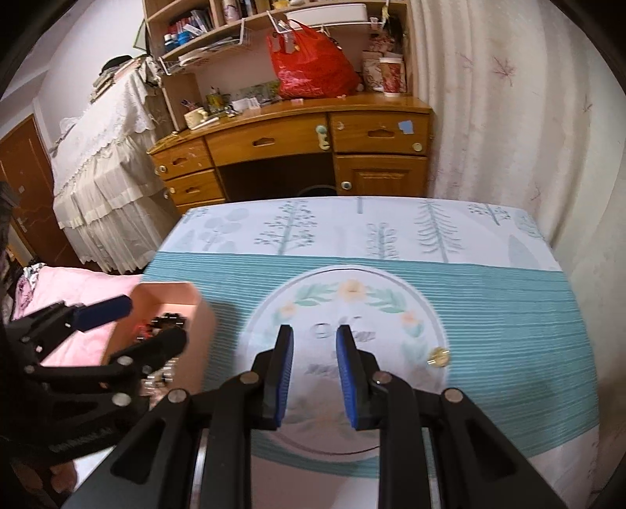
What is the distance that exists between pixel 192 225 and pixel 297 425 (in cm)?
37.7

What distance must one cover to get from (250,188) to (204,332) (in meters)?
1.070

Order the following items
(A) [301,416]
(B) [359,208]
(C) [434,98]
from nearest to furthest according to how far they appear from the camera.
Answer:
(A) [301,416], (B) [359,208], (C) [434,98]

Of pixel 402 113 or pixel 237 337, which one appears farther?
pixel 402 113

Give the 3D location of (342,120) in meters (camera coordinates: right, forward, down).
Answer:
(0.092, 0.676, -0.488)

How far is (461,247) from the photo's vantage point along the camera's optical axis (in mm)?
270

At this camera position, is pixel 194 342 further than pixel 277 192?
No

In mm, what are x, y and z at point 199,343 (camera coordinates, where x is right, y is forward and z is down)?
(-114, 211, 73)

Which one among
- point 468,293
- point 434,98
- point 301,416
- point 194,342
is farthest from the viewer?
point 434,98

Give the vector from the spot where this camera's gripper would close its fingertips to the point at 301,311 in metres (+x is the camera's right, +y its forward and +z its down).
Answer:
(-0.014, 0.118, 0.007)

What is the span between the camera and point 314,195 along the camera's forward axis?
1218 millimetres

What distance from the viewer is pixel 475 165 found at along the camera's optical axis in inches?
16.01

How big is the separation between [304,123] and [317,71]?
23.5 cm

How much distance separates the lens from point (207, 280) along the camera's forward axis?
0.298 metres

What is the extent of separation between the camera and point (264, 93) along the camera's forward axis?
1040 millimetres

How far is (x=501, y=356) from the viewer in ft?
0.561

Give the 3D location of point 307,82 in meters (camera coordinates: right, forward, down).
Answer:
(-0.024, 0.696, -0.701)

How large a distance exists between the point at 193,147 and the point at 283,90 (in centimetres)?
44.0

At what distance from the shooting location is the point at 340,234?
0.316 m

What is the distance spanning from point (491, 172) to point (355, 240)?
1.290 ft

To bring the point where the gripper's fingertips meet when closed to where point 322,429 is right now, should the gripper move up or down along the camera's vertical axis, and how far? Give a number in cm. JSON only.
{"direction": "down", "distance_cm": 9.5}

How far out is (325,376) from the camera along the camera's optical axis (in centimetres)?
19.8

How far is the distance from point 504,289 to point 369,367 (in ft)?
0.804

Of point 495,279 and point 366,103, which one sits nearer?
point 495,279

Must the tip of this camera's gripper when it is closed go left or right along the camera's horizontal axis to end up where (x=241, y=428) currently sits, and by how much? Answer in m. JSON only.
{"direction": "left", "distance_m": 0.020}

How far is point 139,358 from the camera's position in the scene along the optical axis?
0.089 meters

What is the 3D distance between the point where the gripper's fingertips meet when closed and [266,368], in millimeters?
51
